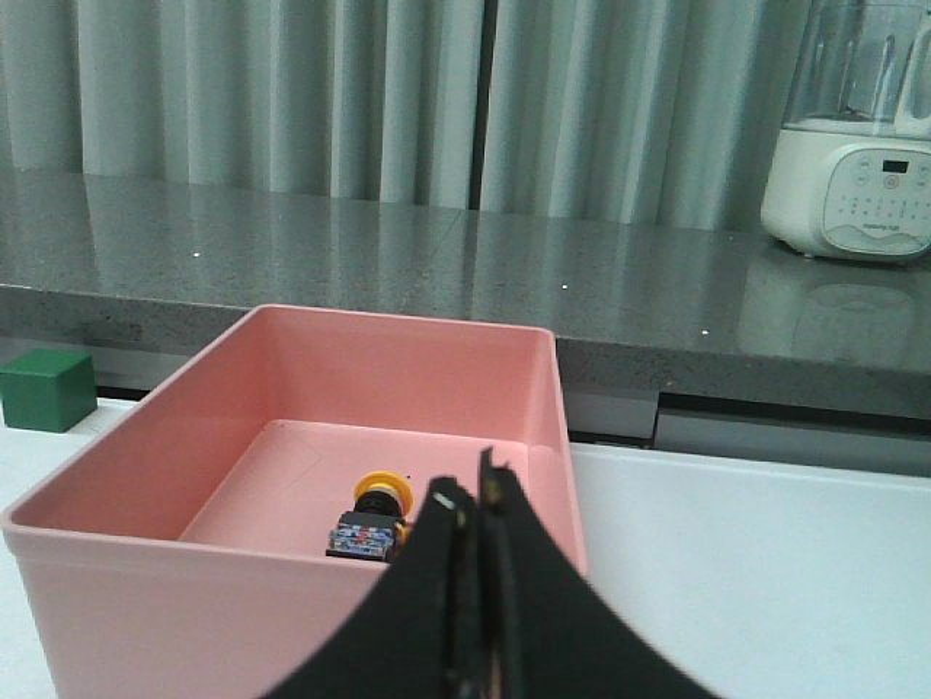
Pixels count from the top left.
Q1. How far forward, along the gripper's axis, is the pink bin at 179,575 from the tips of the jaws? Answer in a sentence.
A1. The axial distance from the jaws to the pink bin at 179,575 is 13.8 cm.

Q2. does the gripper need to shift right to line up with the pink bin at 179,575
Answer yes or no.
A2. no

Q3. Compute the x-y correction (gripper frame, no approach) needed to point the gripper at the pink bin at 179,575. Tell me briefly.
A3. It's 11.7 cm to the left and 12.2 cm down.

